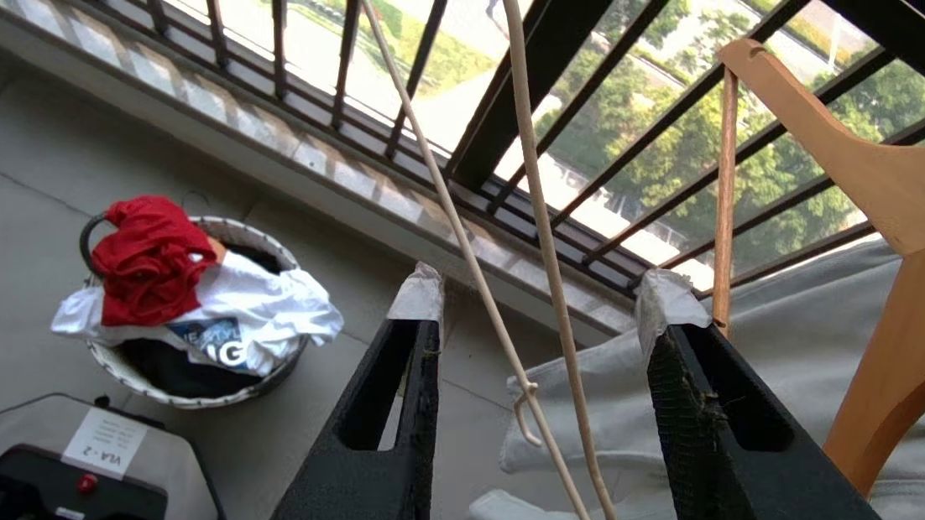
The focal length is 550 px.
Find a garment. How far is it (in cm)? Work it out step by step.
Pixel: (148, 255)
Opposite edges: (141, 195), (171, 320)
Apparent size = √((171 - 141)² + (320 - 195)²) = 129 px
True size ≈ 22.3 cm
Depth = focal length × true size / apparent size = 550 × 22.3 / 129 = 95.1 cm
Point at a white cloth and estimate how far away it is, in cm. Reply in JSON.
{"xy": [270, 305], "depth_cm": 100.4}
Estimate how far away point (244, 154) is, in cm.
124.5
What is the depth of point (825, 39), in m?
0.653
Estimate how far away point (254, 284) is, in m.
1.015
